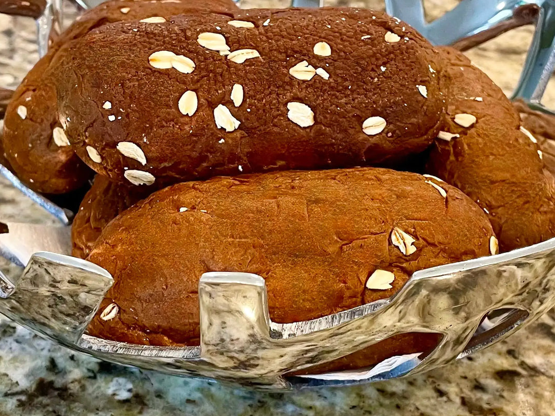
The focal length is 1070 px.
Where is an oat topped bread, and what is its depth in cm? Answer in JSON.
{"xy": [280, 245], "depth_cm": 40.9}
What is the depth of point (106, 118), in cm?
43.2
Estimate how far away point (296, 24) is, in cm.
45.0
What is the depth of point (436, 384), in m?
0.450
